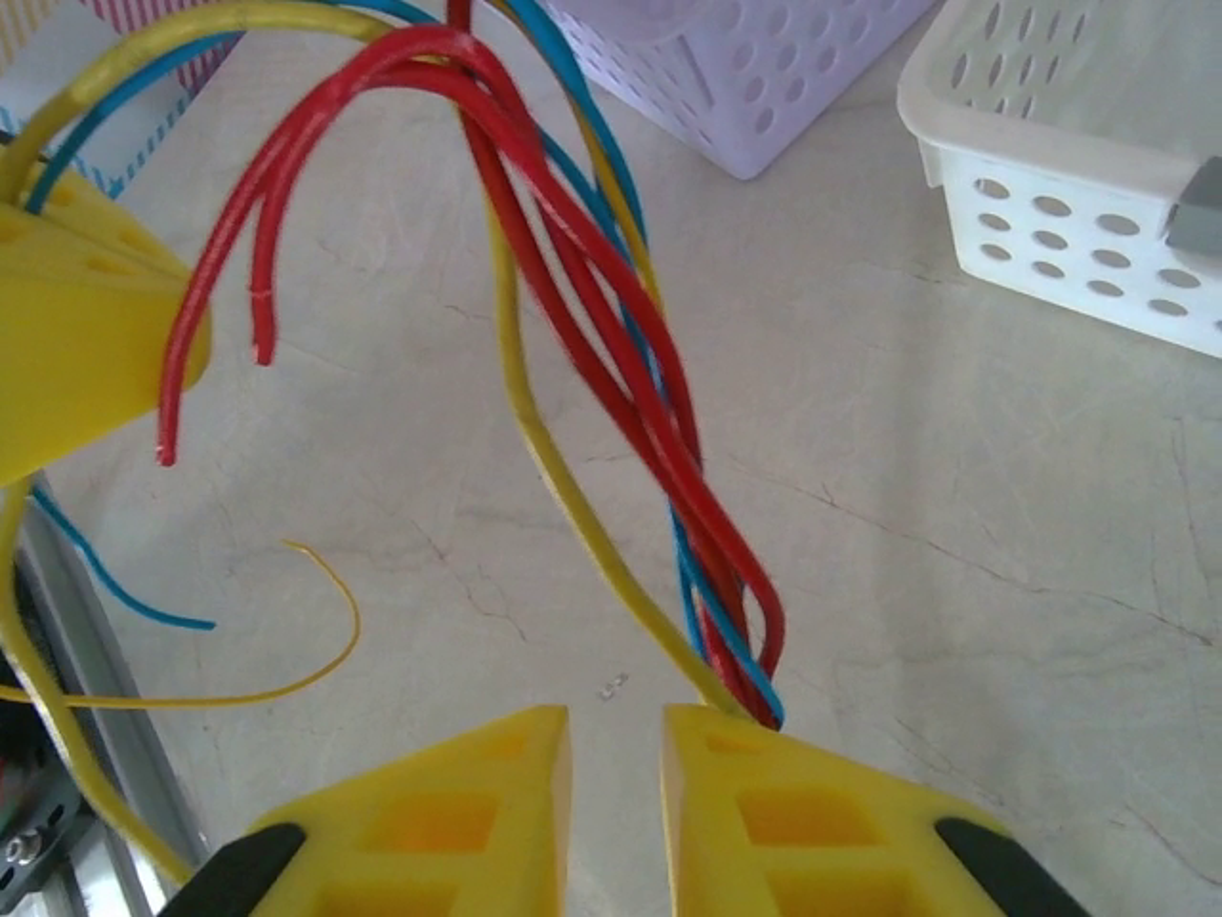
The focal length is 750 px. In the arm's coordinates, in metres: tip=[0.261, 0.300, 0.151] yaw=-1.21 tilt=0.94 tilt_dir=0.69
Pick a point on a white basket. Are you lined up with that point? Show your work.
White basket: pixel (1033, 142)
Going straight down, the gripper lands at: (815, 767)
Gap right in the picture ≈ 0.075 m
Gap up in the picture ≈ 0.116 m
Picture right, in the arm's axes = (cos(yaw), sin(yaw)) = (cos(-1.21), sin(-1.21)) = (0.353, -0.936)
Picture up, in the arm's axes = (-sin(yaw), cos(yaw)) = (0.936, 0.353)
Move = gap right · picture right + gap up · picture up = 0.075 · (0.353, -0.936) + 0.116 · (0.936, 0.353) = (0.135, -0.029) m
Target = tip + move = (0.261, 0.300) + (0.135, -0.029) = (0.396, 0.271) m
Length of the move = √(0.135² + (-0.029)²) = 0.138 m
Lined up (within 0.02 m)? 0.138 ≥ 0.02, so no
